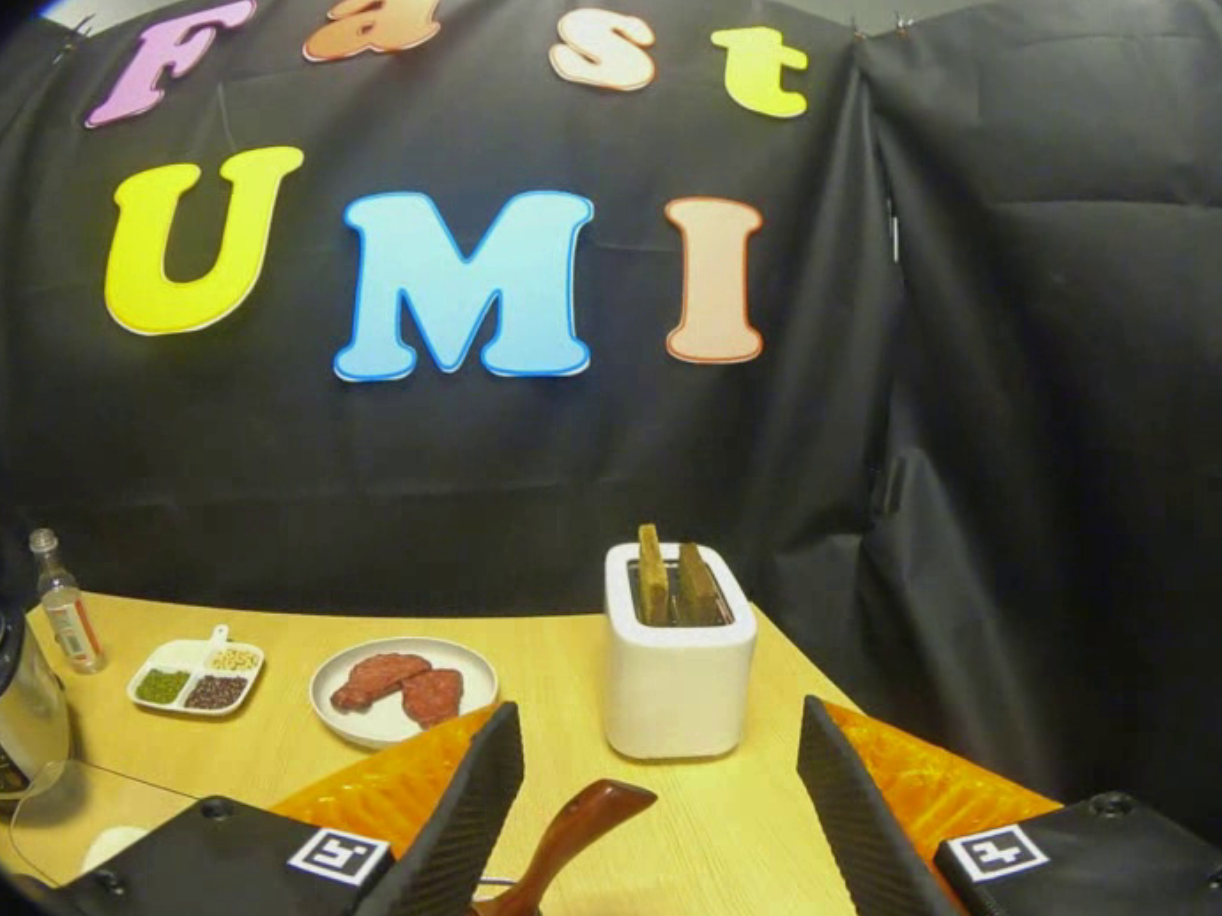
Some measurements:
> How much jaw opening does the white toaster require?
11.1 centimetres
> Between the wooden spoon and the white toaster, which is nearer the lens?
the wooden spoon
